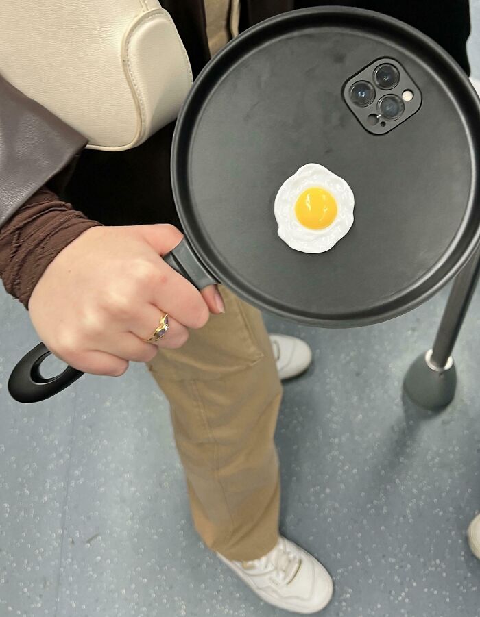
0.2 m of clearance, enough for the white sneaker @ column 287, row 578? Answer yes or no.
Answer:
yes
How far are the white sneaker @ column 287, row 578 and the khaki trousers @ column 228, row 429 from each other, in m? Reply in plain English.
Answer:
Straight-line distance, the white sneaker @ column 287, row 578 to the khaki trousers @ column 228, row 429: 0.40 m.
